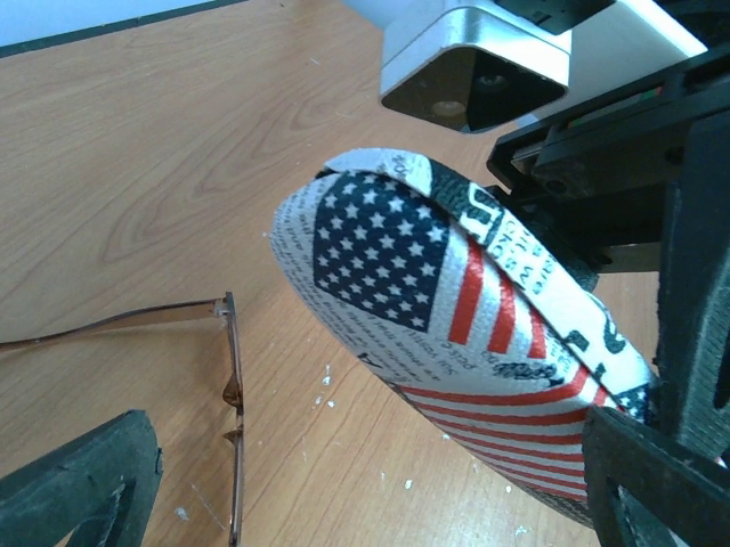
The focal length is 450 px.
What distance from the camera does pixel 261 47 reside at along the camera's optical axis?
1.741ft

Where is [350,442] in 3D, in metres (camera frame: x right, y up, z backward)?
(-0.007, -0.108, -0.287)

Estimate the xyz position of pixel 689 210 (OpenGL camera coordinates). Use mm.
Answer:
(75, 15, -100)

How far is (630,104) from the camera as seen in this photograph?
12.5cm

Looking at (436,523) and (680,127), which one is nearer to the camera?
(680,127)

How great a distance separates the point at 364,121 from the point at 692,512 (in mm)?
510

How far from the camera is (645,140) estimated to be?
0.388 feet

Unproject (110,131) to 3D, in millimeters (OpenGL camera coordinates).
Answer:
(-204, 117, -360)

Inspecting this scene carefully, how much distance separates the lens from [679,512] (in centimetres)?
6.5

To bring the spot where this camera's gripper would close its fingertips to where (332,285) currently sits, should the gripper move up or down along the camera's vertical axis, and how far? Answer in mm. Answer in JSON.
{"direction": "up", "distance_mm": 33}

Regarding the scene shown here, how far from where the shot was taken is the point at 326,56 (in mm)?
583

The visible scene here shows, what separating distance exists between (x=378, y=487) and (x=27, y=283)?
246mm

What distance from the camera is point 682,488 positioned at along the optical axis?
6.4 cm

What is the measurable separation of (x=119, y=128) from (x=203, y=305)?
0.196m

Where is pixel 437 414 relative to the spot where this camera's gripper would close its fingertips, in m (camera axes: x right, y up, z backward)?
(0.017, 0.001, -0.013)

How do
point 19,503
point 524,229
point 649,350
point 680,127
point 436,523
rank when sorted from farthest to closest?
point 649,350 → point 436,523 → point 680,127 → point 524,229 → point 19,503

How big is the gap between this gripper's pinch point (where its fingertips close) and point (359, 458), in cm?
20.6

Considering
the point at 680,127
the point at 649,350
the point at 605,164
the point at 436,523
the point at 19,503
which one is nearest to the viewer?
the point at 19,503

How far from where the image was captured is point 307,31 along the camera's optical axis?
0.602m

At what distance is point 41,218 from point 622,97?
33.2 cm

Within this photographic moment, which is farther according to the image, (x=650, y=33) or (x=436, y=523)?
(x=436, y=523)

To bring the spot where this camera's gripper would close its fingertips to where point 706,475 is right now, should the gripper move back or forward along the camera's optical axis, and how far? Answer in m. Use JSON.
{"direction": "back", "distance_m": 0.032}

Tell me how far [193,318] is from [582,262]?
0.747 feet

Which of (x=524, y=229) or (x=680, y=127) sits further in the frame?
(x=680, y=127)

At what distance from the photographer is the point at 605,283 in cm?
52.1

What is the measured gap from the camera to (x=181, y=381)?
268mm

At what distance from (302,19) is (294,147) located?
0.943 ft
